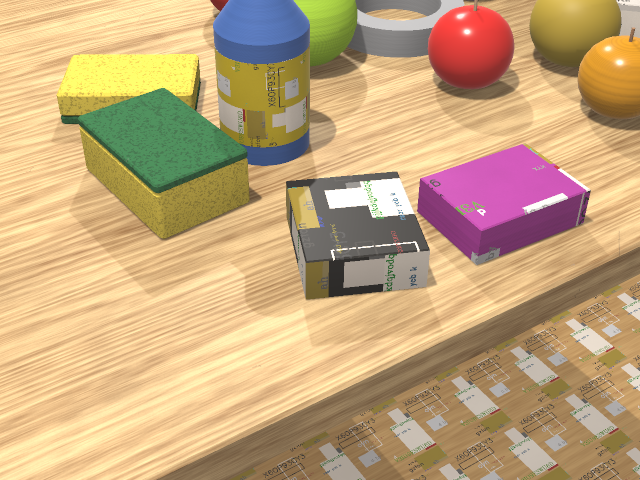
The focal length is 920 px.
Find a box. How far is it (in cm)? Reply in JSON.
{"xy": [355, 235], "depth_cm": 52.4}
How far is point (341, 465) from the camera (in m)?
1.597
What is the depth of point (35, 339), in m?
0.496
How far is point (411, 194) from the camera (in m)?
0.605
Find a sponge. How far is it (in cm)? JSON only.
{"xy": [165, 161], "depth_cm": 56.0}
